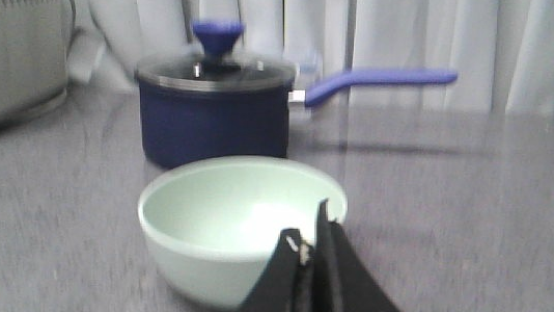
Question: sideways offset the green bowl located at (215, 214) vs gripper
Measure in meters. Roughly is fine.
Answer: Left: 0.07 meters.

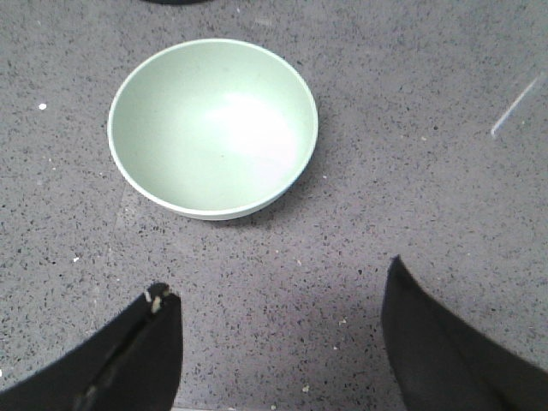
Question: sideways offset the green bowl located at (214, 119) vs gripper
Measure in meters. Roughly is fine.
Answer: Left: 0.05 meters.

